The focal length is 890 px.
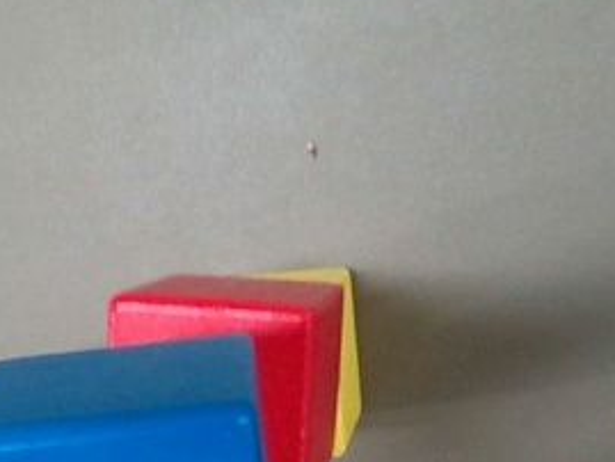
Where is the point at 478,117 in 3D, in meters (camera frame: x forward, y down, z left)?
(0.283, -0.034, -0.051)

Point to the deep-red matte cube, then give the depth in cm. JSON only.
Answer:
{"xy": [302, 396], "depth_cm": 19.7}

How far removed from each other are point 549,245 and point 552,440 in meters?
0.062

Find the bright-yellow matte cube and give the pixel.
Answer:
(350,387)

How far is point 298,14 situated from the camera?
29.0cm

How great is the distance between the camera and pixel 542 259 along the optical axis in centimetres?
28.2

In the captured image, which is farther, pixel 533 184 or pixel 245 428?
pixel 533 184

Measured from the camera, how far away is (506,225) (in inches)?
11.16

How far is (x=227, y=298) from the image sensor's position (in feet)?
0.685

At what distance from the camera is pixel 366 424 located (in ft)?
0.964

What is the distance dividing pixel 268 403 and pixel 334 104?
0.122 metres

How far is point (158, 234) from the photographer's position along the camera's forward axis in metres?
0.301

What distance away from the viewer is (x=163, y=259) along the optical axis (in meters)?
0.301

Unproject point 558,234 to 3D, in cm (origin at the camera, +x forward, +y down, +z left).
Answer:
(28.1, 0.2, -7.6)

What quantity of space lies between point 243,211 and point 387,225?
0.047m

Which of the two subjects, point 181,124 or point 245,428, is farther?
point 181,124

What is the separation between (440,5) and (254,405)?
19.0 centimetres

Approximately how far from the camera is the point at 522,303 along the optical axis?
0.932ft

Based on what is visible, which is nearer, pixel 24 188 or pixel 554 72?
pixel 554 72
